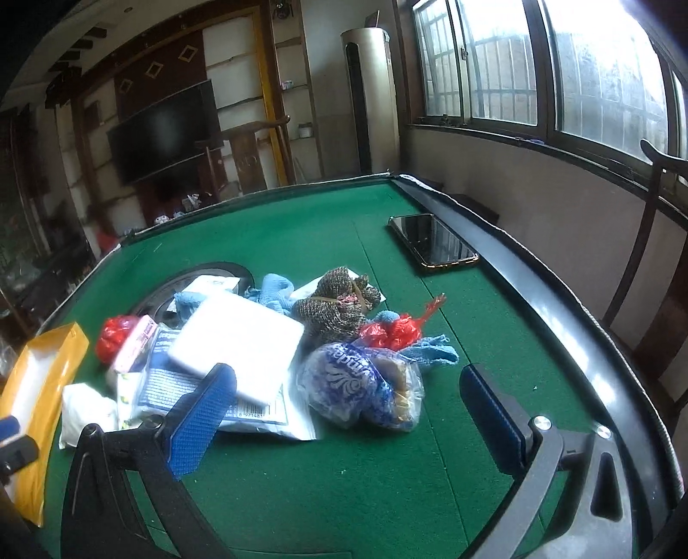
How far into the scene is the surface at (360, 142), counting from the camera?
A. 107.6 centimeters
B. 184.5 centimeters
B
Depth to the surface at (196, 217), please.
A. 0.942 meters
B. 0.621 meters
B
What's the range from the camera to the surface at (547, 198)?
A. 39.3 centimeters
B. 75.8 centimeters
B
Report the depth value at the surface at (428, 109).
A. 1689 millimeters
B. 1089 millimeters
A
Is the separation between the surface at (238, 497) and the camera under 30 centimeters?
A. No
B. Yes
B
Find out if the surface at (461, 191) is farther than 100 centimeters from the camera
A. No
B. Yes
B
